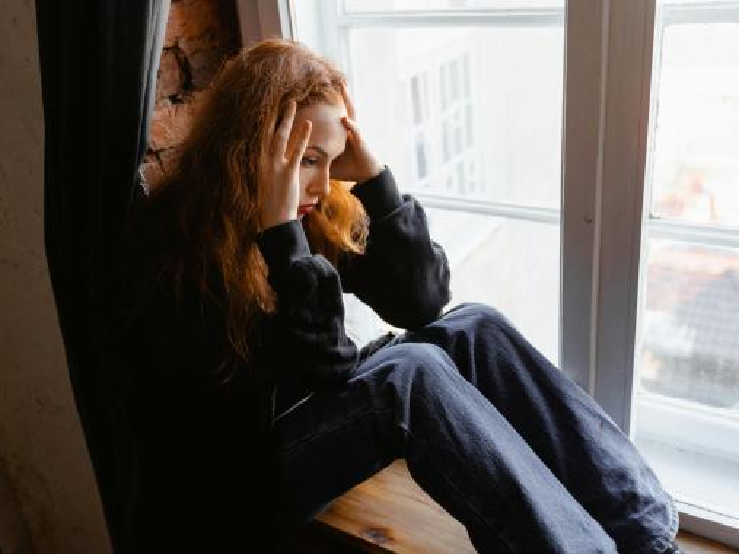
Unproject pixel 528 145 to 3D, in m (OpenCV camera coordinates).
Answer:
(0.28, -0.23, 1.44)

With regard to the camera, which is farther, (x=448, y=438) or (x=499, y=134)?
(x=499, y=134)

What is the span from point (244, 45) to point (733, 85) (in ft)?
2.88

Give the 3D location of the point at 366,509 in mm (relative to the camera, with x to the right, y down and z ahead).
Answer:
(-5, 401, 1399)

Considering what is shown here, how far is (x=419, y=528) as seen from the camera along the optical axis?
4.43 feet

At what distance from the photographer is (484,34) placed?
1404mm

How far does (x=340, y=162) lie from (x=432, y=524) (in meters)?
0.62

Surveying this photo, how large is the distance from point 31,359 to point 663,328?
3.78 ft

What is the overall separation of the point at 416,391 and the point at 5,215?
0.78m

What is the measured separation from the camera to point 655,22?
1155mm

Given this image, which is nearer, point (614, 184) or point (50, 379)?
point (614, 184)

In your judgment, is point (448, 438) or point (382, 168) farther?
point (382, 168)

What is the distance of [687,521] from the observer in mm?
1406

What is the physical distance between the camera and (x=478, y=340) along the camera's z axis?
1.33 meters

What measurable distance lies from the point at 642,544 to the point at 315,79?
2.75ft

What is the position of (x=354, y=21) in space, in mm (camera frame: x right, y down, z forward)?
(-27, -477, 1511)

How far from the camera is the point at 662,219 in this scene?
130 centimetres

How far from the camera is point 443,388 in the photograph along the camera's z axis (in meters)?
1.16

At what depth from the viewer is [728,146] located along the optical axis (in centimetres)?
125

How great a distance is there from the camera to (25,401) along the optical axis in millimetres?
1577

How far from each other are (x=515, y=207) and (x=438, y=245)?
16 centimetres
